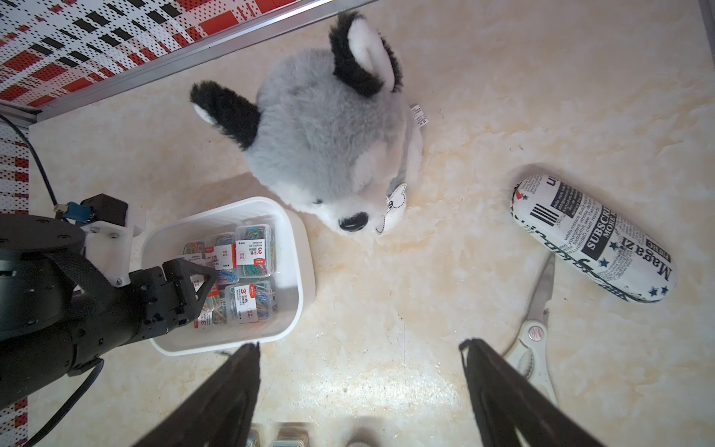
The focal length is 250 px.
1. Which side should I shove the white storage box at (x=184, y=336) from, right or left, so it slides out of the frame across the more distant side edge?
left
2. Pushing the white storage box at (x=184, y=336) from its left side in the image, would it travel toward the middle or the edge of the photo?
the middle
